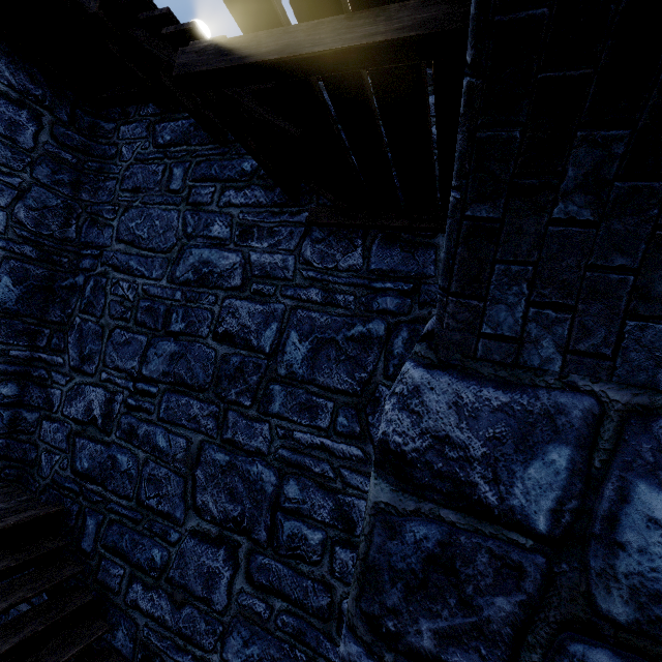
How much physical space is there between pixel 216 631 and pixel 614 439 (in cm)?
421

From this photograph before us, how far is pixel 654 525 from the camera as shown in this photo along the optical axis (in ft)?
4.02

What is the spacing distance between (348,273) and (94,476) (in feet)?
14.0

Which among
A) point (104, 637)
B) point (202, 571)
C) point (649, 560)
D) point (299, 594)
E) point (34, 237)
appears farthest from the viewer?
point (34, 237)

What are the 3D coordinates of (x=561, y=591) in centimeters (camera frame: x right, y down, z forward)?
(90, 102, 129)

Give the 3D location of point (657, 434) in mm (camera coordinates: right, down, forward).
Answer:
(1242, 396, 1260)

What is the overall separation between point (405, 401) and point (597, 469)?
0.78 meters

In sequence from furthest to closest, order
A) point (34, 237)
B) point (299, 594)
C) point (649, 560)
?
point (34, 237)
point (299, 594)
point (649, 560)

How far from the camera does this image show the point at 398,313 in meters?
3.30

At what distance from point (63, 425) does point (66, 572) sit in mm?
1858

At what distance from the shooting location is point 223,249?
13.7 ft

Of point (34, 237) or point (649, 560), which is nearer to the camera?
point (649, 560)

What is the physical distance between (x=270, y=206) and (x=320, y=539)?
3.70 meters

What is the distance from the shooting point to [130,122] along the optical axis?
5.18 metres

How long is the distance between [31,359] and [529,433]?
21.3ft

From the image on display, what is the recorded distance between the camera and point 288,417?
3555 millimetres

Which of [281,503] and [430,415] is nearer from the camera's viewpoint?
[430,415]

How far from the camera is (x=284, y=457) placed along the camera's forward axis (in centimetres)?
350

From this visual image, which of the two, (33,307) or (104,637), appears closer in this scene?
(104,637)

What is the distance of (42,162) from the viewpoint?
488 cm

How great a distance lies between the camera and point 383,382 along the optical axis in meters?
3.26

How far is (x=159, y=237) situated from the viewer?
4.60 meters

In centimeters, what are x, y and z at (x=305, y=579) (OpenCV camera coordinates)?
(-25, 244, 325)
